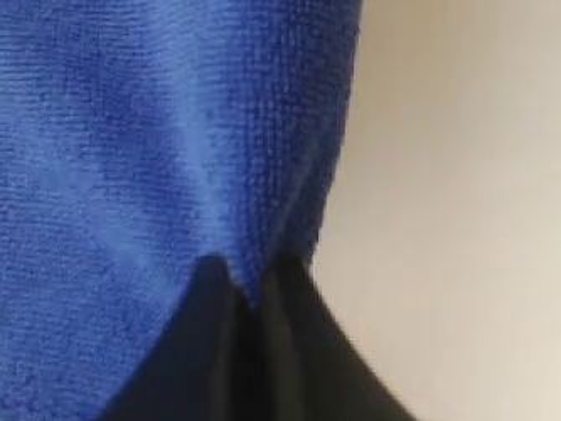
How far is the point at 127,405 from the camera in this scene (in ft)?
0.268

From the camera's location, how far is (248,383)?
10.3 centimetres

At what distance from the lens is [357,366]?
0.090 meters

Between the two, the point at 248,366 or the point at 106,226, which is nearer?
the point at 248,366

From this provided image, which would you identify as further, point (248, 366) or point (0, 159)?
point (0, 159)

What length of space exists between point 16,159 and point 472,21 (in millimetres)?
101

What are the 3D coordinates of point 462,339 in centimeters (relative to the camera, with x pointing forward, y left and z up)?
(18.2, -3.8, -2.6)

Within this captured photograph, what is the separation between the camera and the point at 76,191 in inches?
6.18

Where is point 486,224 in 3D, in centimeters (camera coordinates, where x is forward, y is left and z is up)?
(18.3, -4.4, -0.3)

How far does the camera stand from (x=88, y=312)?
155 millimetres

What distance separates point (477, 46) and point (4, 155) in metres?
0.103

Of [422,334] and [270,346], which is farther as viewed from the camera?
[422,334]

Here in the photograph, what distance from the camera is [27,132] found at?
157 millimetres

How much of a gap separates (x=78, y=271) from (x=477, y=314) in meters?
0.084

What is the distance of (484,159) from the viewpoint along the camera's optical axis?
18.3 cm

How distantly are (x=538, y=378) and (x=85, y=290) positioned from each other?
95 mm

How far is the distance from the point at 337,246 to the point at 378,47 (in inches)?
1.71

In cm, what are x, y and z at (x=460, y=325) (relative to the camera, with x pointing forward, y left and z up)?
(18.2, -3.8, -2.4)

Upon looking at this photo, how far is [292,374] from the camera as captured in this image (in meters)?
0.087

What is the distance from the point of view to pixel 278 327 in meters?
0.097
